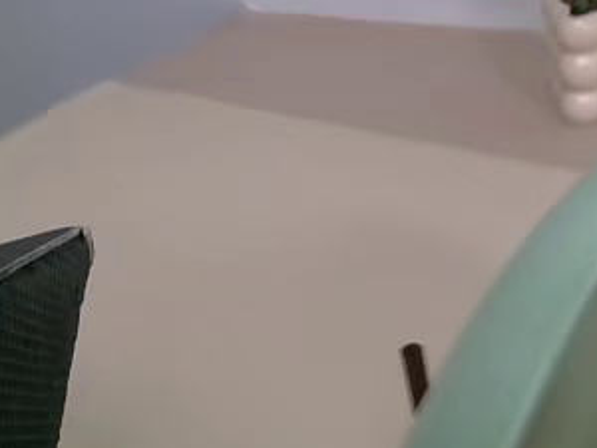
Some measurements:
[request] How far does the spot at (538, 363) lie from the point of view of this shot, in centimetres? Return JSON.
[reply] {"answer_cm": 9.9}
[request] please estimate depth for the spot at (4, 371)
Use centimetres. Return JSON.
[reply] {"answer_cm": 7.3}
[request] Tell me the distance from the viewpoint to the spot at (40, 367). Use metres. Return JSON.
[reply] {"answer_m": 0.084}
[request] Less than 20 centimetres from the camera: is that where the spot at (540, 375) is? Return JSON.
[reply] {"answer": true}
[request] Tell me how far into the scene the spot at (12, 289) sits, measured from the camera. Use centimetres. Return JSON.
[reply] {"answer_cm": 7.6}
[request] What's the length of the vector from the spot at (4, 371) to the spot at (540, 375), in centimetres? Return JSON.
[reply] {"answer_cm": 6.3}
